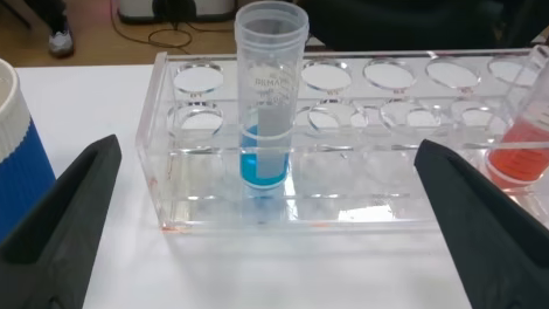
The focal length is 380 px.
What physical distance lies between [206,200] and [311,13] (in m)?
0.814

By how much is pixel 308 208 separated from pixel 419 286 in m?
0.073

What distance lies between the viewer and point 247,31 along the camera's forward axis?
14.6cm

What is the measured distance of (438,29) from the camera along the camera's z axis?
76.8 centimetres

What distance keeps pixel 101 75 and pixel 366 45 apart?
692mm

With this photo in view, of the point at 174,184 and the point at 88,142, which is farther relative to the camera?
the point at 88,142

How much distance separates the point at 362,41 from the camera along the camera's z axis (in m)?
0.878

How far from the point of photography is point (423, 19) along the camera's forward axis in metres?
0.773

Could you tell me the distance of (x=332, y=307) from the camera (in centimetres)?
19.7

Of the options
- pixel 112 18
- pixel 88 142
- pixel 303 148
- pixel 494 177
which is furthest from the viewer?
pixel 112 18

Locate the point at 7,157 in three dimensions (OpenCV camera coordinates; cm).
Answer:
(-12.7, 0.1, 16.7)

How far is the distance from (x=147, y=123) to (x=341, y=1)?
76.7 cm

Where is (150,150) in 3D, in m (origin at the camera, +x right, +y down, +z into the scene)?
(-0.057, -0.002, 0.167)

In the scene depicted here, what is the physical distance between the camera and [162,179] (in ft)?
0.651

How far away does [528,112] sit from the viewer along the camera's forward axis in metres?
0.206

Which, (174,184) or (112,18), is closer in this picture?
(174,184)

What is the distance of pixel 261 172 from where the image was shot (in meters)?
0.200

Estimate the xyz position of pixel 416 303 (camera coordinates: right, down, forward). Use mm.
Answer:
(74, 78, 202)

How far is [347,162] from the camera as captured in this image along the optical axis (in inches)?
9.37

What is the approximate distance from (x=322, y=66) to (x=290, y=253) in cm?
11.1

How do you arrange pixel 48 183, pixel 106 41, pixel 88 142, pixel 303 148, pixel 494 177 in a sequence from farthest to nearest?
pixel 106 41
pixel 88 142
pixel 494 177
pixel 48 183
pixel 303 148

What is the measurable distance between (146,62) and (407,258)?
1.560 metres

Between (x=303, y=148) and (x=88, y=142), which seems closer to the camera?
(x=303, y=148)
